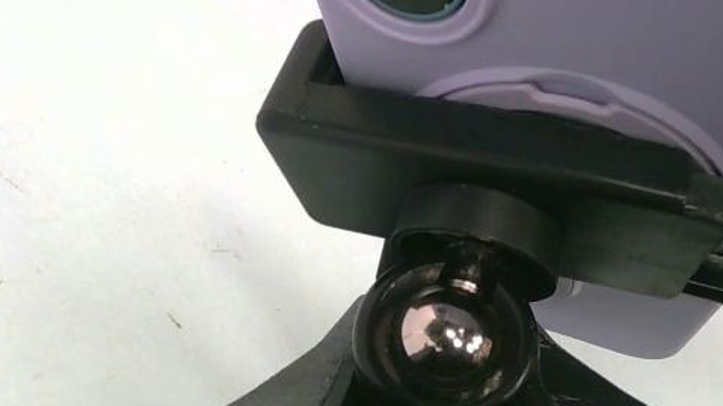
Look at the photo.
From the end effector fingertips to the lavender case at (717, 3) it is 10 cm.
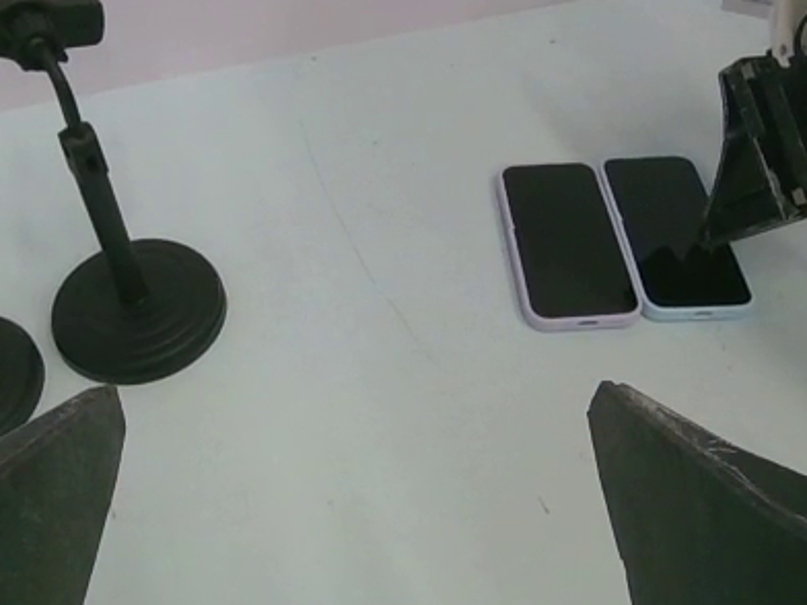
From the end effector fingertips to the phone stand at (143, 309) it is 39 cm.
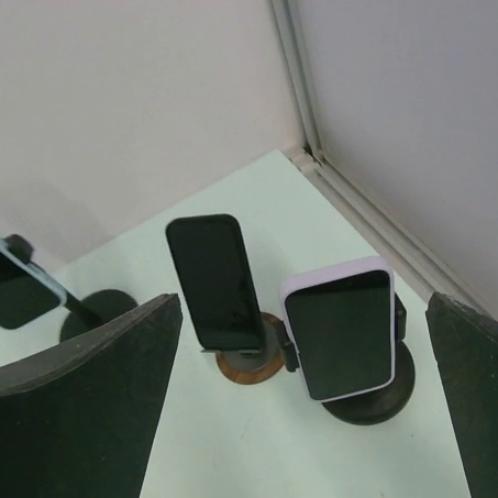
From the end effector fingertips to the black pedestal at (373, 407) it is 33 cm.
